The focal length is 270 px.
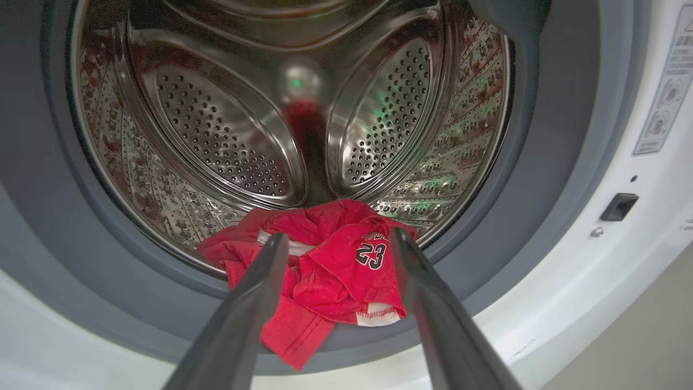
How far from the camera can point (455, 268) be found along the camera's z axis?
21.9cm

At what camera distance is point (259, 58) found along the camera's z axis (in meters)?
0.391

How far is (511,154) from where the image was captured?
0.610 ft

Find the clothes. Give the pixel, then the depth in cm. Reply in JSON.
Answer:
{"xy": [330, 271], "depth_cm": 24.4}

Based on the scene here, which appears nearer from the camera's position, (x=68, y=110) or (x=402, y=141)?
(x=68, y=110)

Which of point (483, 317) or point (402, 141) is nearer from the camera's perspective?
point (483, 317)

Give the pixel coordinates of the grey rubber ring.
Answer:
[557,136]

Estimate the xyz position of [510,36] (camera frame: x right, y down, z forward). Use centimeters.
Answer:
(9.7, -8.9, 15.3)

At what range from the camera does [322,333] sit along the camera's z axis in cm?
20.7

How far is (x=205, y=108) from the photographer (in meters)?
0.384

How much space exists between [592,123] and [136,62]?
417 mm

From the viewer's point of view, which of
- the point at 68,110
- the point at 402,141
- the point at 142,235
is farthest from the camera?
the point at 402,141

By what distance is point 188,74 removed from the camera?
0.355m

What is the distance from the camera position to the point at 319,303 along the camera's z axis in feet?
0.742

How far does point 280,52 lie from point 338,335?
0.378m

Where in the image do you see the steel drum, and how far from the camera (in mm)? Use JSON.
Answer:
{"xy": [227, 141], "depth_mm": 418}

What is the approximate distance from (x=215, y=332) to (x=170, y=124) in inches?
14.65

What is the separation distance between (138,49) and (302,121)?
23.1 cm

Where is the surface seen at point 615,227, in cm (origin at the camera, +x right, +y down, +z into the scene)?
(19.6, 2.9, 18.5)

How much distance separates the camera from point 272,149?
0.455 m
